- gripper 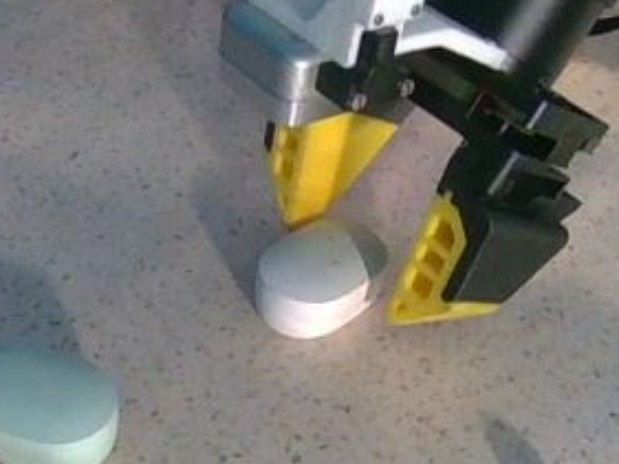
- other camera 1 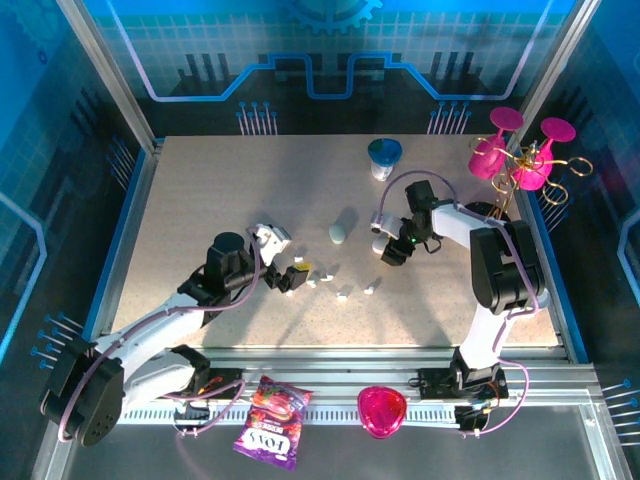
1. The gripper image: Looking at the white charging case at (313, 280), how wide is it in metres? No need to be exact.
about 0.06 m
